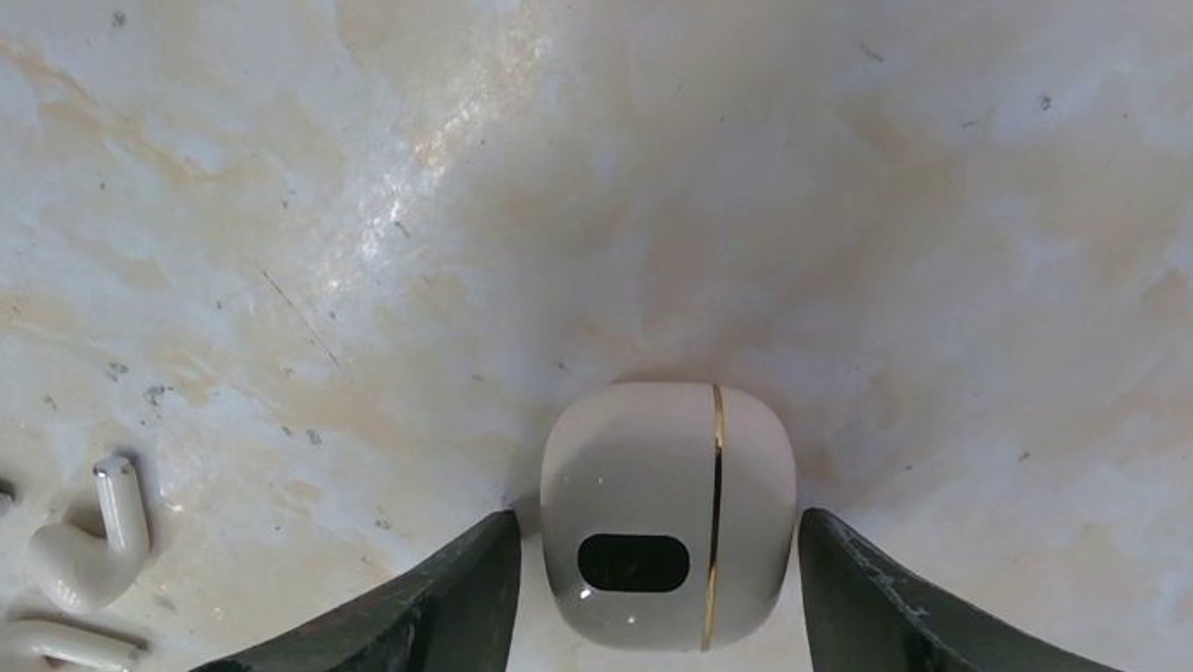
**Question:** Could a parallel gripper set to 78mm close around the cream charging case? Answer in JSON.
**Answer:** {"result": true}

**Question:** please estimate depth for the cream charging case
Report lengths in mm. Answer in JSON.
**Answer:** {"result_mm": 125}

